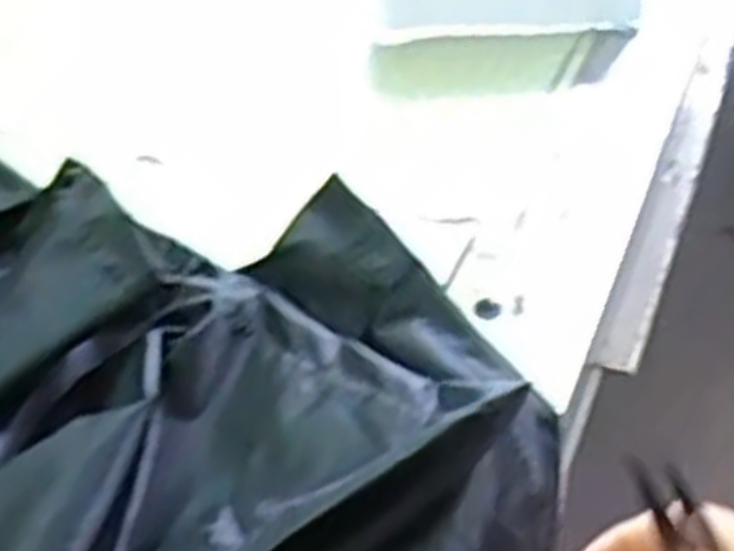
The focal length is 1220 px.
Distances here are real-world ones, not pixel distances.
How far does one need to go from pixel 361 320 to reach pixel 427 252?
0.064 meters

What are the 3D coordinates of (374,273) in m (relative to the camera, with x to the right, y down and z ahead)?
(0.002, 0.000, 0.370)

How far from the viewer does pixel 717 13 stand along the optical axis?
0.551 meters

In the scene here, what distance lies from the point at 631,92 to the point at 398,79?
9.5 centimetres

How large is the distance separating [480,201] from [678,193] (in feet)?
0.333

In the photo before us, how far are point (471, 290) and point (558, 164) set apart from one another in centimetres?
7.5

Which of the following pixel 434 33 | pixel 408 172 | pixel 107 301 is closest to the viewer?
pixel 107 301

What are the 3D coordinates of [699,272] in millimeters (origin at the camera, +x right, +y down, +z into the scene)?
(473, -5, 1715)

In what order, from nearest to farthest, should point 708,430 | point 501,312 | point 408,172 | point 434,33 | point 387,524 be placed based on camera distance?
1. point 387,524
2. point 501,312
3. point 408,172
4. point 434,33
5. point 708,430

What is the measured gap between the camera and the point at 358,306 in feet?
1.206

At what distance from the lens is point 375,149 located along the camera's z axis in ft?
1.546

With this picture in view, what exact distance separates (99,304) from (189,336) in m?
0.027

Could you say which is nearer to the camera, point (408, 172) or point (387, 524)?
point (387, 524)

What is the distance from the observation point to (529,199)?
0.428 m

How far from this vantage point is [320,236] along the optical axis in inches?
15.09

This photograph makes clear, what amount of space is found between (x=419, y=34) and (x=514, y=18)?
42mm

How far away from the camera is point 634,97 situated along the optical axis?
488 mm

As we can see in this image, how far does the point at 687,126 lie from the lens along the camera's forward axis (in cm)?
50.2

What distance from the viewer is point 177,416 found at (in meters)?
0.349

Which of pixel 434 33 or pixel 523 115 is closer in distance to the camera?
pixel 523 115

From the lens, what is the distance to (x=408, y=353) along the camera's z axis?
0.353m

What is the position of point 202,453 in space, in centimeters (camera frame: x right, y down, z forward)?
(-4.5, 4.9, 33.8)

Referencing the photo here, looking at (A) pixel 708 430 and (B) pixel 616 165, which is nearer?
(B) pixel 616 165
